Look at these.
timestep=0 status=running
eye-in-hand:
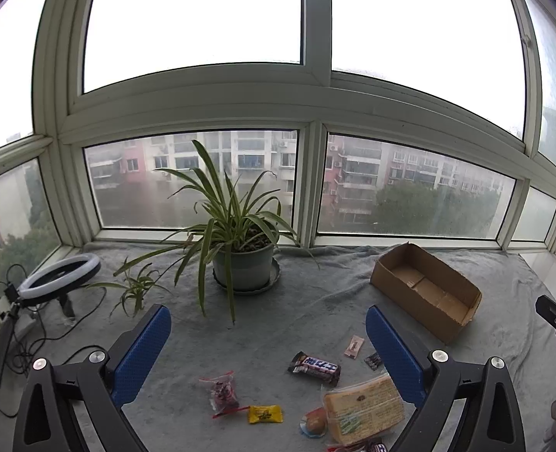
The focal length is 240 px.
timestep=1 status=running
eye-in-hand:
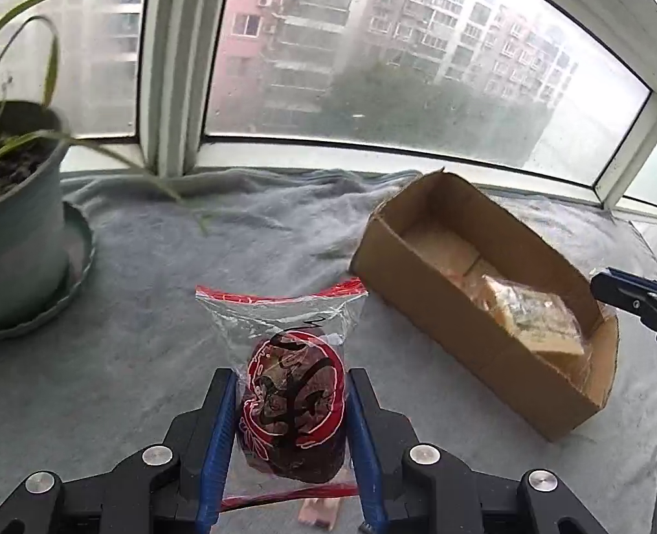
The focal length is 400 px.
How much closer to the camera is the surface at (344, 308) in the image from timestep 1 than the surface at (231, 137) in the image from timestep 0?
0.382 m.
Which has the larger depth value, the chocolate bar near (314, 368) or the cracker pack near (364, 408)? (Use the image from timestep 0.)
The chocolate bar.
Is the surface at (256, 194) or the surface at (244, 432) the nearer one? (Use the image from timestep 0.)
The surface at (244, 432).
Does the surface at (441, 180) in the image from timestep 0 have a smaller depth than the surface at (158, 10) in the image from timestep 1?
No.
